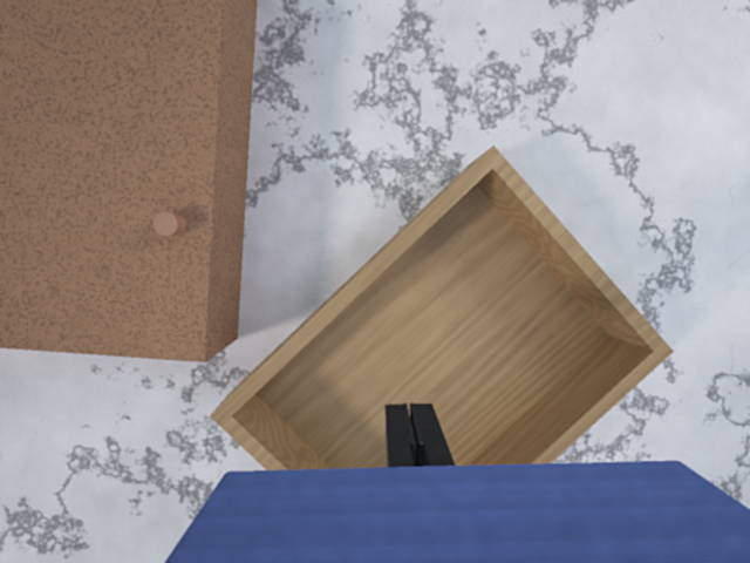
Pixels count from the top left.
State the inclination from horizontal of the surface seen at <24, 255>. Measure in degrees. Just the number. 0
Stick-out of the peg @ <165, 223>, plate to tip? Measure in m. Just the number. 0.008
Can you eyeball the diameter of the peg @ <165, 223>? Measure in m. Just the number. 0.010
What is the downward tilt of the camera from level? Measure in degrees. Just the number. 85
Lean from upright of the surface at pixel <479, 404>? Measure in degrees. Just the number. 90
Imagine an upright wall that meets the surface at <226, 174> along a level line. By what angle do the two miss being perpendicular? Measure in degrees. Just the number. 90
